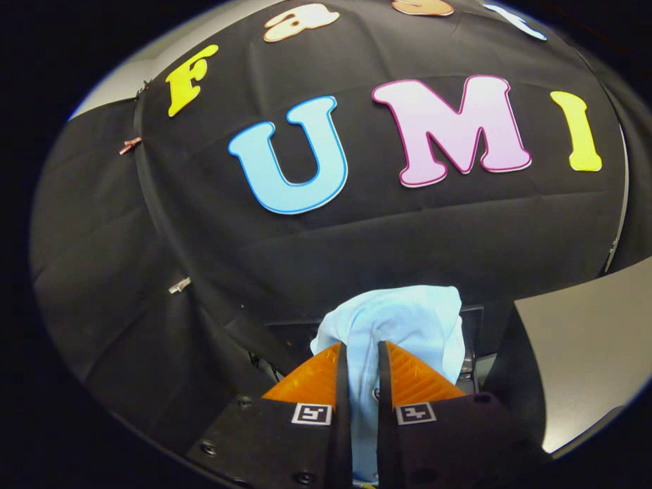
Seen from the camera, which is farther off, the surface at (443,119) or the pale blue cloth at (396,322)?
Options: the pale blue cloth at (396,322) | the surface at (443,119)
the surface at (443,119)
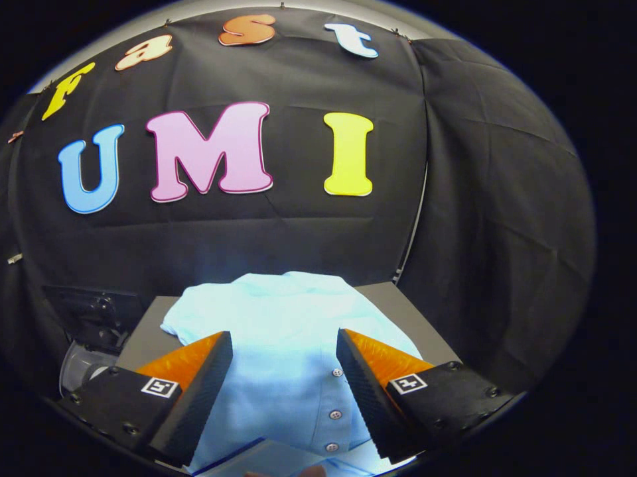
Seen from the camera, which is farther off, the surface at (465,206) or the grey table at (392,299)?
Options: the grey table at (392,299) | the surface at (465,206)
the surface at (465,206)
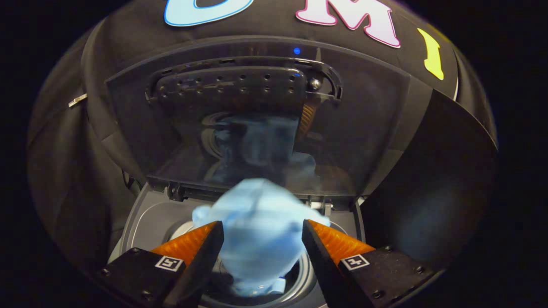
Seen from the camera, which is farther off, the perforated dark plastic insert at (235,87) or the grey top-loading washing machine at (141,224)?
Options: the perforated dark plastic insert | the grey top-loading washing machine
the grey top-loading washing machine
